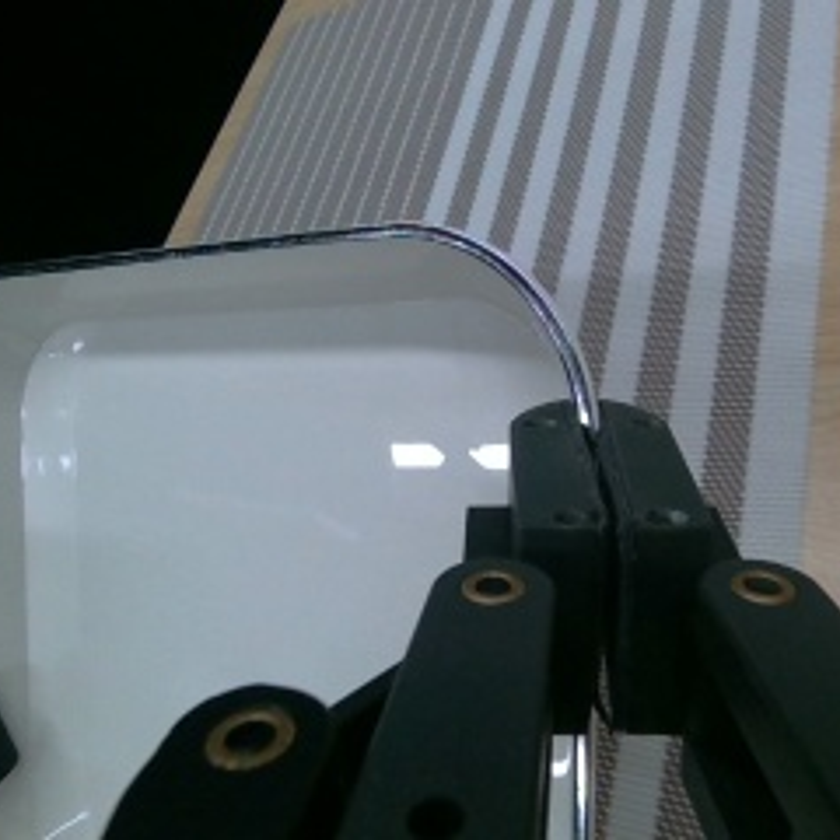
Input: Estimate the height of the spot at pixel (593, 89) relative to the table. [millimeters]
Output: Approximately 0 millimeters
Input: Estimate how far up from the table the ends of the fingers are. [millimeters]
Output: Approximately 90 millimeters
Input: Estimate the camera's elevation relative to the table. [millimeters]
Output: Approximately 185 millimeters
